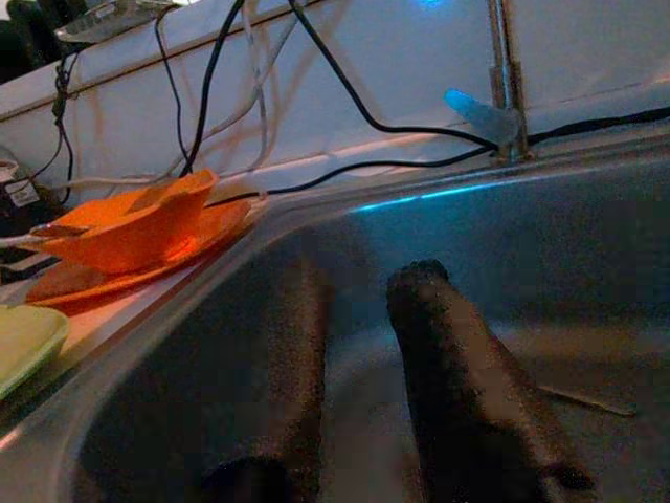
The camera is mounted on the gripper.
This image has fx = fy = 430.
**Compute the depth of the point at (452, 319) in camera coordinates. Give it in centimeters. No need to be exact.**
7cm

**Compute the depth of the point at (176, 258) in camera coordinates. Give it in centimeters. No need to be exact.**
39cm

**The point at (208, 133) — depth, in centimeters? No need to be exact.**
52cm

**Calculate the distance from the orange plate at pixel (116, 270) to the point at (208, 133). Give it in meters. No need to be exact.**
0.23m

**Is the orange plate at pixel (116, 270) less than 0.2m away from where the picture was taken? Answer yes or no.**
No

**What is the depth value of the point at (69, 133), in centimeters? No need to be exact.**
61cm

